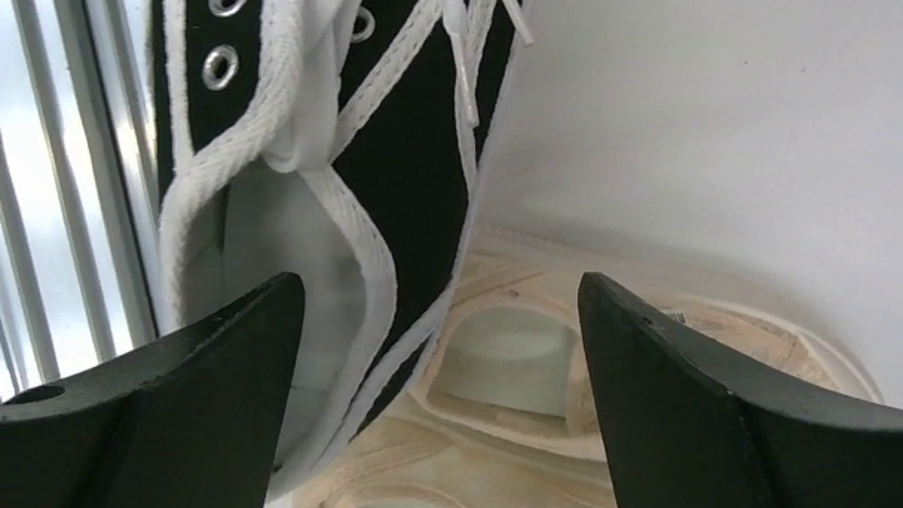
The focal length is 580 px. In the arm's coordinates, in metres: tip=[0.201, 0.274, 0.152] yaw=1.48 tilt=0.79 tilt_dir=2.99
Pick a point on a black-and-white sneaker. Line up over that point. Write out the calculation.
Black-and-white sneaker: pixel (330, 103)
Where the gripper would land: (439, 284)
Error right in the picture ≈ -0.023 m
Error up in the picture ≈ 0.043 m
Picture right, in the arm's axes = (cos(yaw), sin(yaw)) = (cos(1.48), sin(1.48)) = (0.091, 0.996)
Picture up, in the arm's axes = (-sin(yaw), cos(yaw)) = (-0.996, 0.091)
Move = error right × picture right + error up × picture up = -0.023 × (0.091, 0.996) + 0.043 × (-0.996, 0.091) = (-0.045, -0.019) m
New position = tip + move = (0.201, 0.274) + (-0.045, -0.019) = (0.156, 0.255) m
Length of the move = √((-0.045)² + (-0.019)²) = 0.049 m
Lined up to begin with (within 0.02 m)? 0.049 ≥ 0.02, so no
